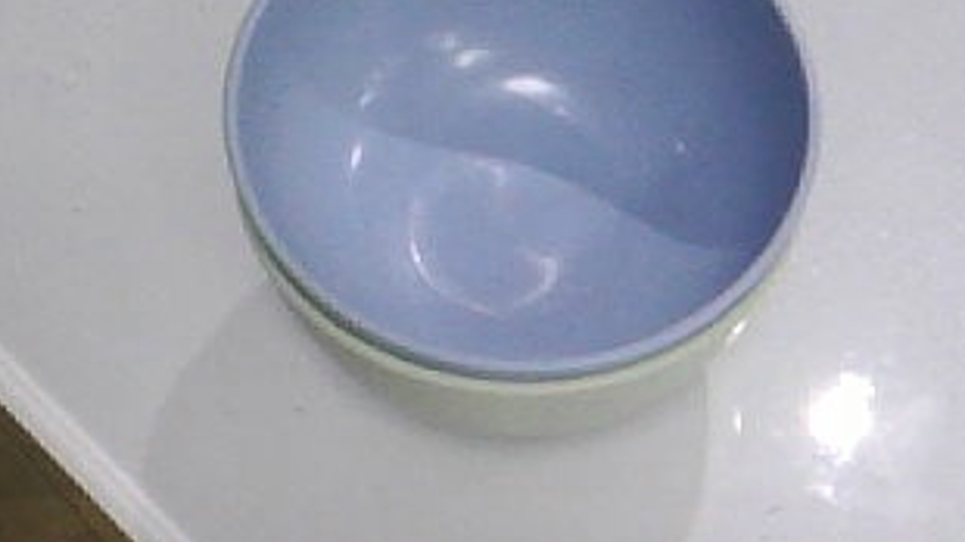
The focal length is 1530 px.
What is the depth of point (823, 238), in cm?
42.3
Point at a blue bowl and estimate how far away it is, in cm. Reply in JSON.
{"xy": [521, 107], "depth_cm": 40.8}
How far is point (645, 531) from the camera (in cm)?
38.0
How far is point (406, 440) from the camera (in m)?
0.392
